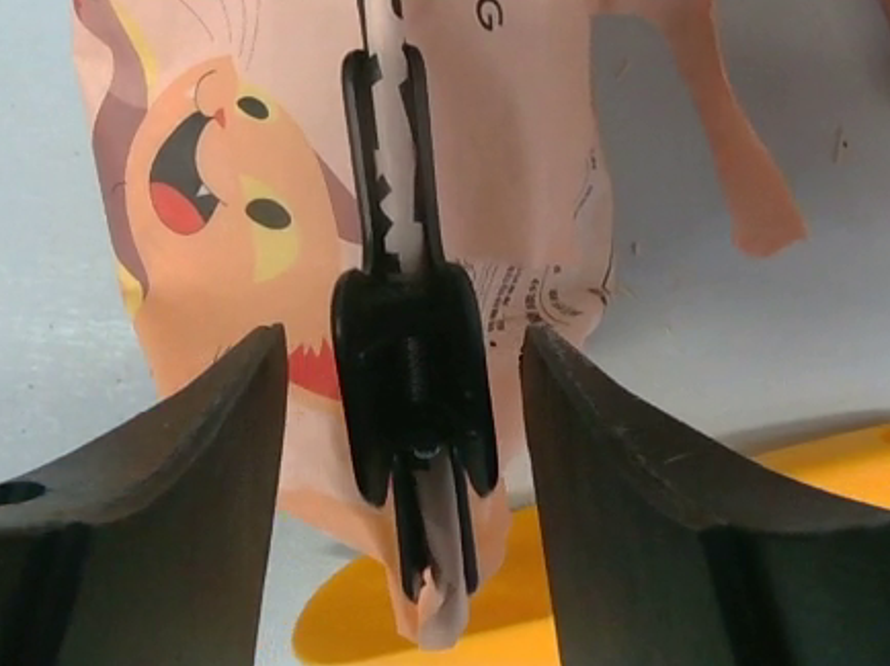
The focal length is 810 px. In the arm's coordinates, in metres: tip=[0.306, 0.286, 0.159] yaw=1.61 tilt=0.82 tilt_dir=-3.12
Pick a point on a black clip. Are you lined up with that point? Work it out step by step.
Black clip: at (409, 330)
Spot straight below the gripper: (404, 344)
Error right in the picture ≈ 0.000 m
Error up in the picture ≈ 0.005 m
Picture right, in the arm's axes = (cos(yaw), sin(yaw)) = (cos(1.61), sin(1.61)) = (-0.039, 0.999)
Picture up, in the arm's axes = (-sin(yaw), cos(yaw)) = (-0.999, -0.039)
Move = error right * picture right + error up * picture up = 0.000 * (-0.039, 0.999) + 0.005 * (-0.999, -0.039) = (-0.005, 0.000) m
Goal = tip + move = (0.306, 0.286) + (-0.005, 0.000) = (0.301, 0.286) m
Length of the move = sqrt((-0.005)^2 + 0.000^2) = 0.005 m
Lined up (within 0.02 m)? 0.005 < 0.02, so yes
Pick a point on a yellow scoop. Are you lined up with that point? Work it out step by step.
Yellow scoop: at (882, 464)
Spot straight below the gripper: (404, 344)
Error right in the picture ≈ 0.162 m
Error up in the picture ≈ -0.063 m
Picture right, in the arm's axes = (cos(yaw), sin(yaw)) = (cos(1.61), sin(1.61)) = (-0.039, 0.999)
Picture up, in the arm's axes = (-sin(yaw), cos(yaw)) = (-0.999, -0.039)
Move = error right * picture right + error up * picture up = 0.162 * (-0.039, 0.999) + (-0.063) * (-0.999, -0.039) = (0.057, 0.164) m
Goal = tip + move = (0.306, 0.286) + (0.057, 0.164) = (0.363, 0.450) m
Length of the move = sqrt(0.057^2 + 0.164^2) = 0.174 m
Lined up (within 0.02 m)? 0.174 >= 0.02, so no
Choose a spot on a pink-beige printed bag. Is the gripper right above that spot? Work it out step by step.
Pink-beige printed bag: at (208, 58)
Spot straight below the gripper: (404, 344)
Error right in the picture ≈ -0.043 m
Error up in the picture ≈ 0.057 m
Picture right, in the arm's axes = (cos(yaw), sin(yaw)) = (cos(1.61), sin(1.61)) = (-0.039, 0.999)
Picture up, in the arm's axes = (-sin(yaw), cos(yaw)) = (-0.999, -0.039)
Move = error right * picture right + error up * picture up = -0.043 * (-0.039, 0.999) + 0.057 * (-0.999, -0.039) = (-0.055, -0.045) m
Goal = tip + move = (0.306, 0.286) + (-0.055, -0.045) = (0.251, 0.241) m
Length of the move = sqrt((-0.055)^2 + (-0.045)^2) = 0.071 m
Lined up (within 0.02 m)? 0.071 >= 0.02, so no
